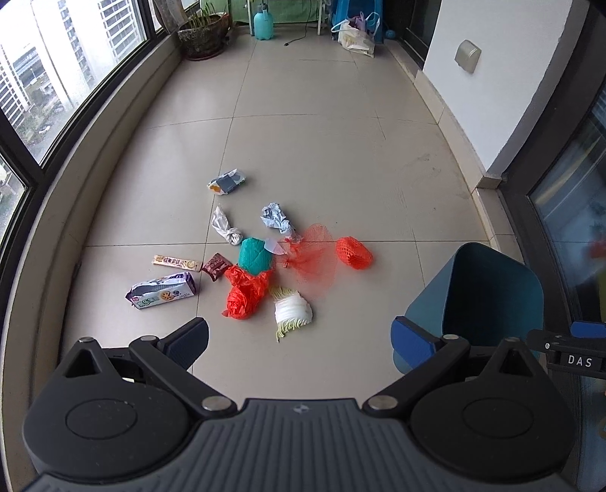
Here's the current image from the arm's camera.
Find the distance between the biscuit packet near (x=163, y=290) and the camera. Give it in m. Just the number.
0.635
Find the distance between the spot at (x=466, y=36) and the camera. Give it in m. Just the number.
0.721
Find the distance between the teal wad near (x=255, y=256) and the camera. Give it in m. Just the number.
0.700
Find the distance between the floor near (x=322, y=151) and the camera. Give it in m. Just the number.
0.937
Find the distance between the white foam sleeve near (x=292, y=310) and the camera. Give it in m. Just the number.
0.654
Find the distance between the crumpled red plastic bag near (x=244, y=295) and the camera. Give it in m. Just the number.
0.645
